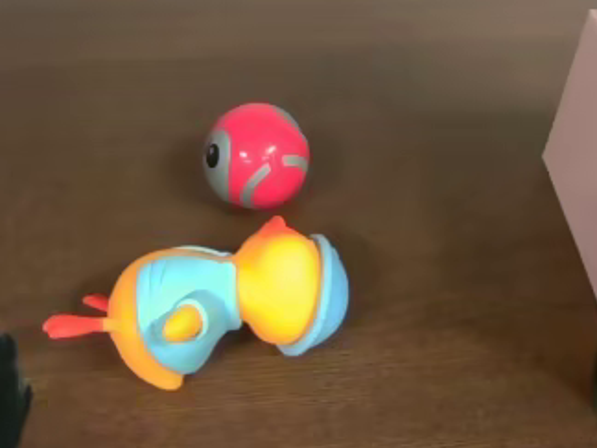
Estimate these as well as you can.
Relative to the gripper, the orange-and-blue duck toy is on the left.
